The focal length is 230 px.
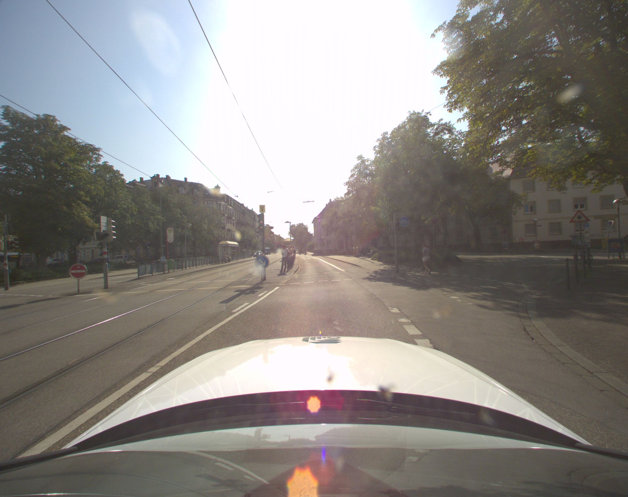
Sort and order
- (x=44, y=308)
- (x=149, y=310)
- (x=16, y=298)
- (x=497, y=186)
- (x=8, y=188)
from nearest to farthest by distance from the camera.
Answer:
(x=149, y=310) → (x=44, y=308) → (x=16, y=298) → (x=8, y=188) → (x=497, y=186)

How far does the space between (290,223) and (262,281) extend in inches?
454

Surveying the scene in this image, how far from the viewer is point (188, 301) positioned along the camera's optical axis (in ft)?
24.6

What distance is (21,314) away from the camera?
6.66 meters

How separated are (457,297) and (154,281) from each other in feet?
49.4

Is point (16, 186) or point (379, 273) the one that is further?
point (16, 186)

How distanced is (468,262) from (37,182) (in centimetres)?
3290

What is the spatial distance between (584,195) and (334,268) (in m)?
36.9

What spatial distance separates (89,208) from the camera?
73.7ft

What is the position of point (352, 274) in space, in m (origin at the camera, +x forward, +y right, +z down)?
(14.28, 2.06, 1.62)

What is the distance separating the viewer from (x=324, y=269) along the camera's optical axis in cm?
1739

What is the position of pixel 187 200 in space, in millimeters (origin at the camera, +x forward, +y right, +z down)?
(39823, -22233, -7856)

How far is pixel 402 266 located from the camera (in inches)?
668

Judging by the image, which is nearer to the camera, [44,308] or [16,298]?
[44,308]

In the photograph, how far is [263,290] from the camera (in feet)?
29.6

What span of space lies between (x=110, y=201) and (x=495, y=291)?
104ft

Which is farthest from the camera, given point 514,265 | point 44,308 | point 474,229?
point 474,229

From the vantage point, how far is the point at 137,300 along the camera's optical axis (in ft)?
26.5

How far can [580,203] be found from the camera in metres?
31.2

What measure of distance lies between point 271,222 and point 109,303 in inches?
258

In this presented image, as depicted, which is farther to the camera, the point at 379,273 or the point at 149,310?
the point at 379,273

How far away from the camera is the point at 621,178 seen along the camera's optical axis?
12.7 meters

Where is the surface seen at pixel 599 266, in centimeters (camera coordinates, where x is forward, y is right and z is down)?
(1154, 1379, 92)
